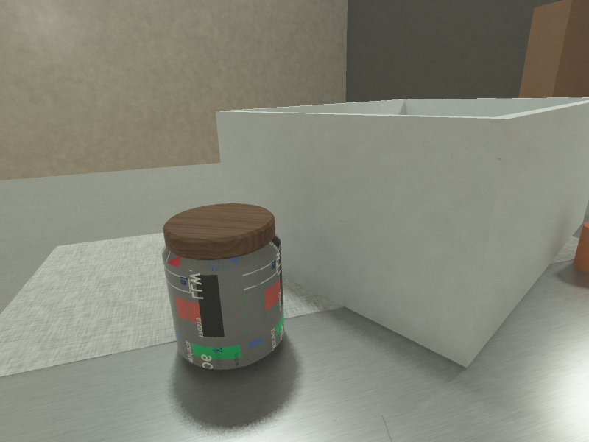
Operator: Give the depth of the jar at <224, 283> relative to the camera. Roughly is fine.
Robot: The jar at <224, 283> has a depth from the camera of 23 cm.
Operator: Calculate the distance from the jar at <224, 283> to point <261, 196>. Roughly is fine.
Robot: The distance from the jar at <224, 283> to point <261, 196> is 17 cm.
Operator: Can you estimate how far point <480, 313> is from point <376, 345>? Roughly is fine.
Robot: The real-world distance between point <376, 345> and point <480, 313> is approximately 8 cm.
Operator: Distance of point <261, 196> from the lens? Roughly is fine.
Robot: Looking through the camera, point <261, 196> is about 38 cm away.
Operator: Tell me how far into the scene point <480, 313> sits, measured from the camera. Roughly is fine.
Robot: The scene depth at point <480, 313> is 24 cm.
Operator: Say the depth of point <308, 275>. Roughly is fine.
Robot: As far as I can tell, point <308, 275> is 35 cm from the camera.
Operator: Less than 16 cm from the camera: is that where point <468, 124> is? Yes or no?
Robot: no
Operator: When you look at this picture and think about how far things are from the camera, which would you say is nearer, point <376, 345> or point <185, 237>?
Robot: For point <376, 345> versus point <185, 237>, closer to the camera is point <185, 237>.
